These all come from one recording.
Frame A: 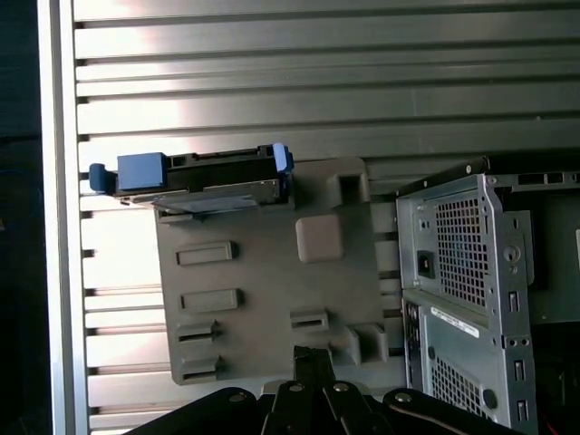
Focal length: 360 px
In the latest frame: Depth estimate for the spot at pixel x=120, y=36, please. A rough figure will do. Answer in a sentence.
Relative to the camera, the spot at pixel x=120, y=36 sits at a depth of 372 mm.
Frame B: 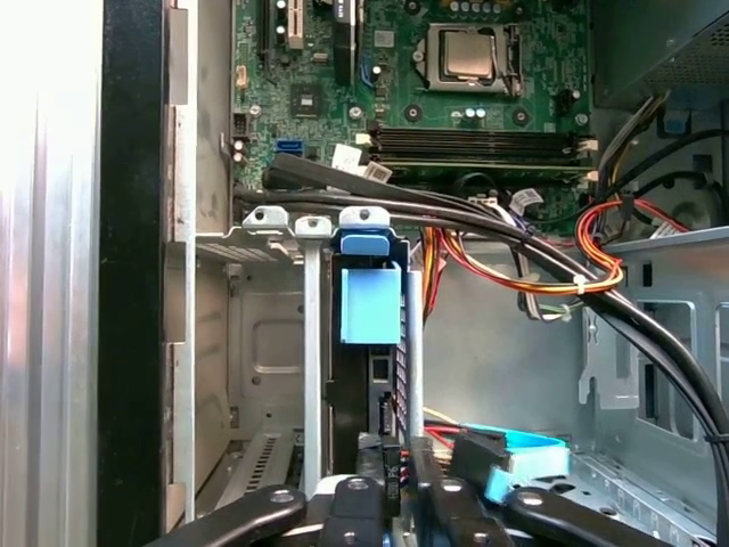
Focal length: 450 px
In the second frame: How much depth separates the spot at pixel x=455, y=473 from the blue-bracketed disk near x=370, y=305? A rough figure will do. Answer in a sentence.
Subtracting the depth of the spot at pixel x=455, y=473 from that of the blue-bracketed disk near x=370, y=305 gives 40 mm.
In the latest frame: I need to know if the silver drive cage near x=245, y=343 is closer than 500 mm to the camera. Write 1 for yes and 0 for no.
1
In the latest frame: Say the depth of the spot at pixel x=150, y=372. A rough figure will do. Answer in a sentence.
The z-distance from the camera to the spot at pixel x=150, y=372 is 134 mm.
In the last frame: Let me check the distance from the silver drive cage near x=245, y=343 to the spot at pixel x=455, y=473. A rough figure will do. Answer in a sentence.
The silver drive cage near x=245, y=343 and the spot at pixel x=455, y=473 sit about 215 mm from each other.
